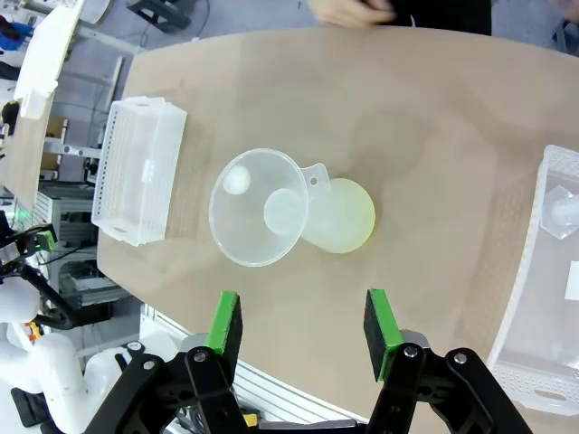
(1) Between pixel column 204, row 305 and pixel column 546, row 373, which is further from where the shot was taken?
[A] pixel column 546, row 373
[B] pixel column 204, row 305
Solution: [B]
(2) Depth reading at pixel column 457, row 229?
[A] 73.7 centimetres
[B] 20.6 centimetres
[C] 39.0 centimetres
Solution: [C]
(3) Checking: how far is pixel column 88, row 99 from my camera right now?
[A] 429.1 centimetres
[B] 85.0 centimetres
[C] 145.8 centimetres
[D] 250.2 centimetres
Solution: [D]
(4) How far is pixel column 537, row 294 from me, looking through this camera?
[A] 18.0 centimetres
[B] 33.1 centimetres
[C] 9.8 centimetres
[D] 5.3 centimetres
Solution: [B]
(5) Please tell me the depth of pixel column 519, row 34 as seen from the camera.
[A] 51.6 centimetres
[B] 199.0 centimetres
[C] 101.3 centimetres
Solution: [C]
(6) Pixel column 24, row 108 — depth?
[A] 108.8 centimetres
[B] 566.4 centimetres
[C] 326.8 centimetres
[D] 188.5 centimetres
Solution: [A]
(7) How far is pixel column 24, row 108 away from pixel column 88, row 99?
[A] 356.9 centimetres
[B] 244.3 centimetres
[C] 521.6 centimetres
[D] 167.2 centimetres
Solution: [D]
